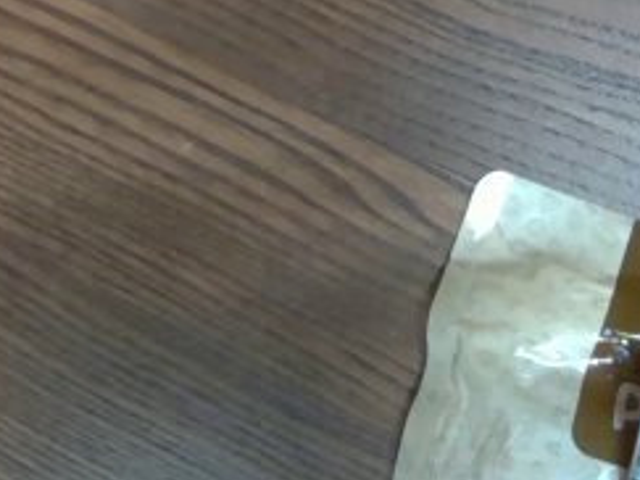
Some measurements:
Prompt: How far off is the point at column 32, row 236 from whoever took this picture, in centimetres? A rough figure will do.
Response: approximately 25 cm

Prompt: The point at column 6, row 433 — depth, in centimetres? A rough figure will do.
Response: approximately 26 cm

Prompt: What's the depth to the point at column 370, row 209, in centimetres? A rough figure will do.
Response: approximately 24 cm

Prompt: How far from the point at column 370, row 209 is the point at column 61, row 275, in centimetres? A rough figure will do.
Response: approximately 9 cm

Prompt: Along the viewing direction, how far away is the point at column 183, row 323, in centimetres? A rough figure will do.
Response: approximately 25 cm

